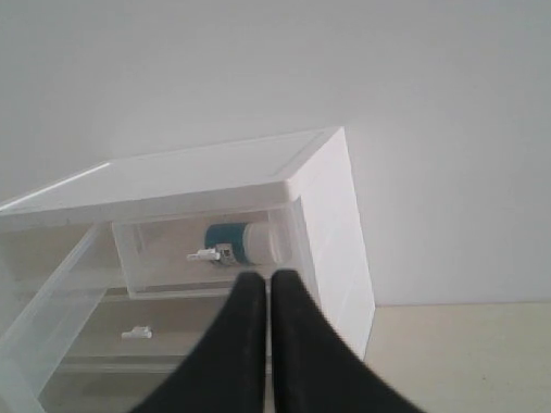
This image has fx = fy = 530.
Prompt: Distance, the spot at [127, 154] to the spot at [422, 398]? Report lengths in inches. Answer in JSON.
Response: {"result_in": 18.7}

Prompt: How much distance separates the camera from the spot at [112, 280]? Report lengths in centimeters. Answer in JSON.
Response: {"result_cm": 51.5}

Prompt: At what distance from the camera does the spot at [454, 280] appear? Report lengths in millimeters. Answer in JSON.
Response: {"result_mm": 668}

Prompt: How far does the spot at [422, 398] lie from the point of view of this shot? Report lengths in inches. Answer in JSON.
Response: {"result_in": 20.6}

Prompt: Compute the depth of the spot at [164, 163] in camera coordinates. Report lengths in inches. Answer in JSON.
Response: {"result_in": 24.8}

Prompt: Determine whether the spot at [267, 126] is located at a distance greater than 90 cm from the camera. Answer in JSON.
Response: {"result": false}

